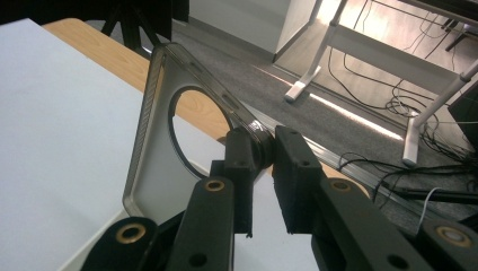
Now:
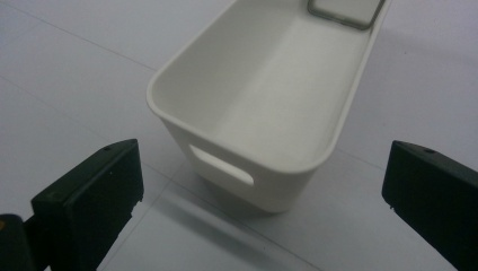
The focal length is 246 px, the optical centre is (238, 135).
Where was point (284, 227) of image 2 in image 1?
out of view
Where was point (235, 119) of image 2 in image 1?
out of view
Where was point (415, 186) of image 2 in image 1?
on the gripper
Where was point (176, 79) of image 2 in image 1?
out of view
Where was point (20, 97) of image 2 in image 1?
out of view
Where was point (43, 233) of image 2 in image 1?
on the gripper
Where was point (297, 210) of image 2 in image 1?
out of view
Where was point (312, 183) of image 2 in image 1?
out of view
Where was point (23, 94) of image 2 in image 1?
out of view
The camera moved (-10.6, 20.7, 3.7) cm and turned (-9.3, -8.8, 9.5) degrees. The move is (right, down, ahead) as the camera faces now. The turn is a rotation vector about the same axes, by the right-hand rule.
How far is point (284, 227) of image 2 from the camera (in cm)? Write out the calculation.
Same point in image 1: out of view, so can't triangulate
Depth by eye ≈ 18.2 cm
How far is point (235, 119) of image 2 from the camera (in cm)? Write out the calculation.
Same point in image 1: out of view, so can't triangulate
Depth by eye ≈ 22.9 cm
